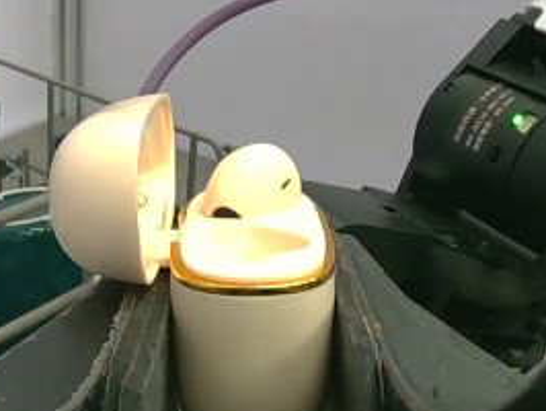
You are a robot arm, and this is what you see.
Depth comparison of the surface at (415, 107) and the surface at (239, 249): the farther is the surface at (415, 107).
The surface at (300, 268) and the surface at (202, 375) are 1.9cm apart.
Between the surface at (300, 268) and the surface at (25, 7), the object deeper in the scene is the surface at (25, 7).
